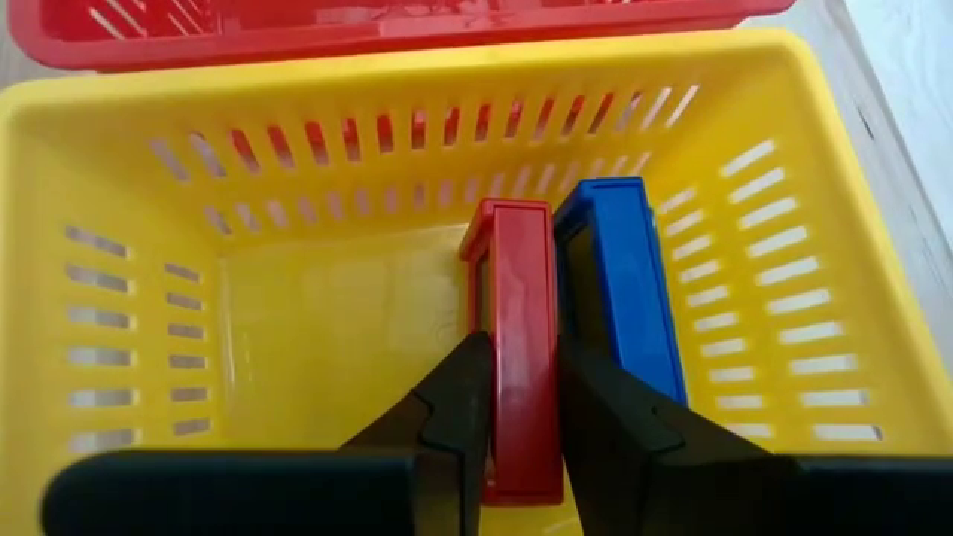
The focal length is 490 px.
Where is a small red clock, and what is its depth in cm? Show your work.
Pixel: (508, 240)
Edges: (505, 200), (517, 504)
Apparent size = √((517 - 505)² + (504 - 200)²) = 304 px
Physical size ≈ 6.0 cm
Depth = focal length · physical size / apparent size = 490 · 6.0 / 304 = 9.7 cm
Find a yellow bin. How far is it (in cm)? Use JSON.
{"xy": [240, 200], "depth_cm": 11.0}
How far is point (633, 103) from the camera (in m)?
0.11
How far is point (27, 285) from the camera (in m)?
0.07
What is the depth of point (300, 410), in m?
0.12
